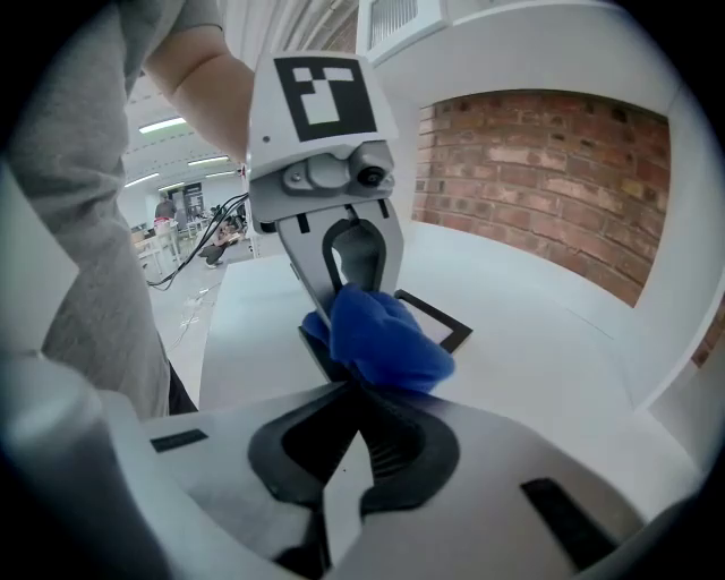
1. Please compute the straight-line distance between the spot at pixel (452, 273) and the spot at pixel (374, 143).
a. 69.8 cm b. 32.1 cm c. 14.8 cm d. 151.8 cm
b
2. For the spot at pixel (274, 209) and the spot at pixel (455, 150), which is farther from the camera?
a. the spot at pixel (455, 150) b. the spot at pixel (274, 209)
a
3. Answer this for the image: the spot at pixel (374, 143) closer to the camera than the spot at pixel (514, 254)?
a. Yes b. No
a
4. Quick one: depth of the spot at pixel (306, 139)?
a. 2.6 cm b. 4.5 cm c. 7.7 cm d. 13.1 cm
c
